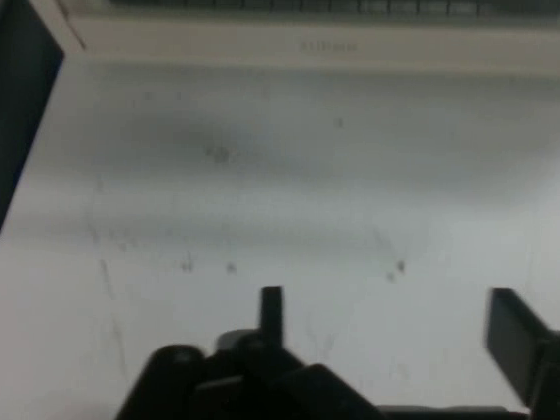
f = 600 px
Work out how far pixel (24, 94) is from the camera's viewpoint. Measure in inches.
21.4 in
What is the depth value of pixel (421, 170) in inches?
19.4 in
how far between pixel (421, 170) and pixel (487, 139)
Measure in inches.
2.4 in
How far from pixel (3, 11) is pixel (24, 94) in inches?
3.2 in
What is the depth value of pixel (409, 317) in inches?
18.1 in
